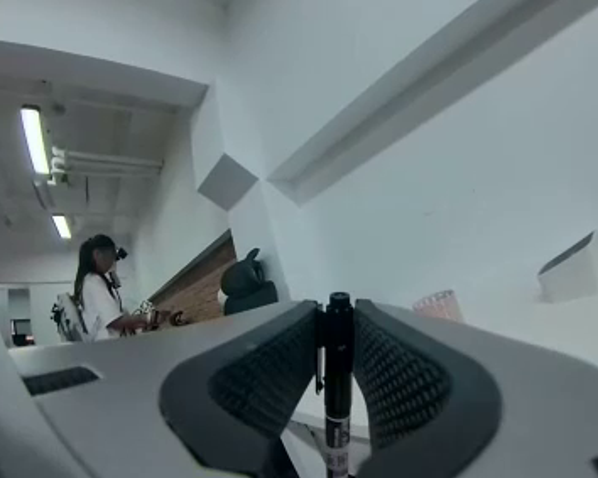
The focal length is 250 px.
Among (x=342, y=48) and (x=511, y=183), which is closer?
(x=511, y=183)

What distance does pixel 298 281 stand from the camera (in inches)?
45.09

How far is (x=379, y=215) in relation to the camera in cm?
95.0

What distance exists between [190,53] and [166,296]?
11.612 ft

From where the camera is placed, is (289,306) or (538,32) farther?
(538,32)

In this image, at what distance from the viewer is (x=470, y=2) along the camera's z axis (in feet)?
1.33

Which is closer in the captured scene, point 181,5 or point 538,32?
point 538,32

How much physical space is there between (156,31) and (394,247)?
1.80 meters

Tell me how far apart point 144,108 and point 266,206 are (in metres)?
2.45

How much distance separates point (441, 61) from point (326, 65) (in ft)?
1.46

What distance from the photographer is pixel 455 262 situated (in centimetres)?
75.2

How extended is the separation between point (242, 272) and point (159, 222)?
2749mm

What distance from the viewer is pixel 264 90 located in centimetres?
117.7

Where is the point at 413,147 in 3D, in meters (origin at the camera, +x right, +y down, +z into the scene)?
(0.401, -0.313, 0.796)

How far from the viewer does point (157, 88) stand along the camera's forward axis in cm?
123.4

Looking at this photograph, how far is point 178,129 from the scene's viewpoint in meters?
2.63

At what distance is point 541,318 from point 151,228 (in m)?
4.48

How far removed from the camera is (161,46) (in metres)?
1.16

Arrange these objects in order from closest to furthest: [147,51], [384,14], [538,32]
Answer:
[538,32], [384,14], [147,51]

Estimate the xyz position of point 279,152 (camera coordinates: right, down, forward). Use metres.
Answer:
(-0.095, -0.385, 1.113)

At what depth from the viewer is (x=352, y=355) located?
115 mm

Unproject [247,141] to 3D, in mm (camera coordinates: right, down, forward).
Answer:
(-278, -494, 1250)

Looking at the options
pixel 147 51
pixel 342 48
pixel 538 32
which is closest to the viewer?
pixel 538 32
